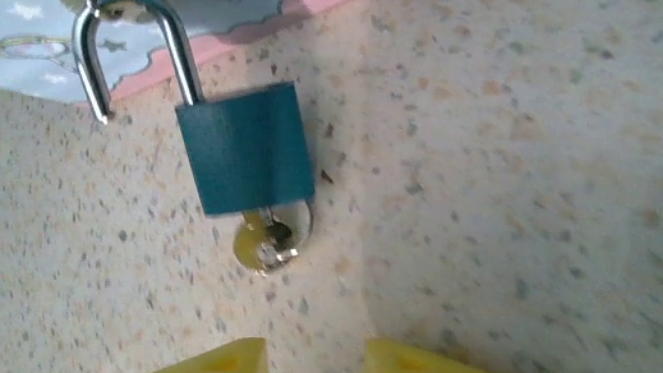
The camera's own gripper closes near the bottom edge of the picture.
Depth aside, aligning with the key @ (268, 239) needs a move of 0.4in left and 0.4in up.
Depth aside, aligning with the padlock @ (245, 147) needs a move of 0.5in left and 1.4in up.
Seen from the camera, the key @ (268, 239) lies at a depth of 4.3in.
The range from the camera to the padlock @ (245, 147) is 3.8in.
